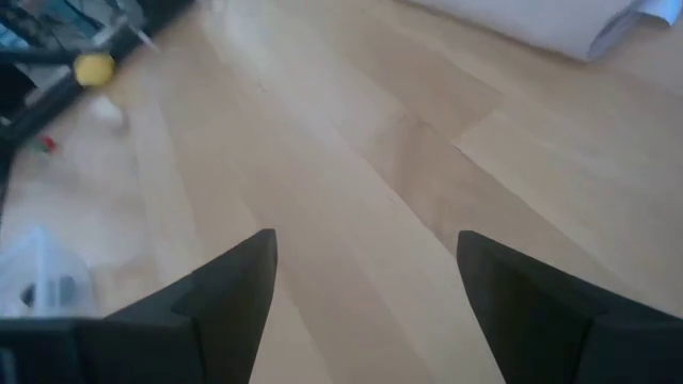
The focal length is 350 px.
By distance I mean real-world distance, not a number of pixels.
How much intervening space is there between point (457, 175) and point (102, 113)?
0.52 m

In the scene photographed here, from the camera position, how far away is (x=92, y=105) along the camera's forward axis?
0.54 metres

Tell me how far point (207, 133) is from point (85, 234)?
0.556 ft

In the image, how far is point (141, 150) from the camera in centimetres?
39.9

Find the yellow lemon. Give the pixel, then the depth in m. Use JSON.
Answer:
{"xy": [94, 68], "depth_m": 0.531}

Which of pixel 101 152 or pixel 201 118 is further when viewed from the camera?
pixel 101 152

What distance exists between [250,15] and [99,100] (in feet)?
0.94

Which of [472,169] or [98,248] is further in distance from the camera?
[98,248]

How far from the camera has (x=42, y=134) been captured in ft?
1.86

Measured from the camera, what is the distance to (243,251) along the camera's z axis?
8.6 cm

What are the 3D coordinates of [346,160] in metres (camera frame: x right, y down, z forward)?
(0.005, -0.023, 0.256)

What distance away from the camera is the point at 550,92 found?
0.691 feet

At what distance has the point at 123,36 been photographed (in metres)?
0.56

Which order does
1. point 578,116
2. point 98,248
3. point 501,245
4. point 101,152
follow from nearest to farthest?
point 501,245 < point 578,116 < point 98,248 < point 101,152

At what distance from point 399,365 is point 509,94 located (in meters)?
0.18

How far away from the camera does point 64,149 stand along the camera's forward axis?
50.0 cm

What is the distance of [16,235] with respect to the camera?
1.422 feet

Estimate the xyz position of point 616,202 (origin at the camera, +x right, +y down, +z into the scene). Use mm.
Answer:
(135, 5, 168)
